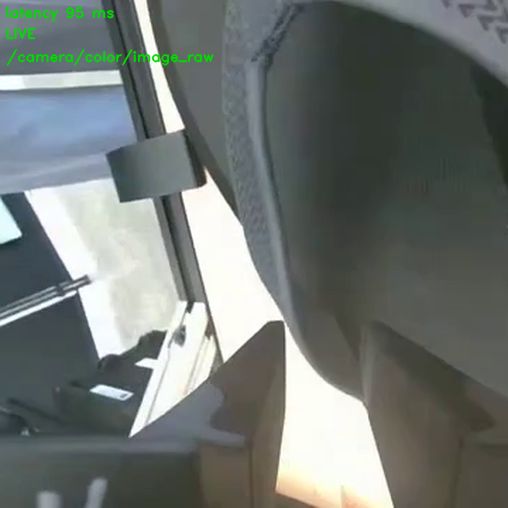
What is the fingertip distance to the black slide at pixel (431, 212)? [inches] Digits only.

2.1

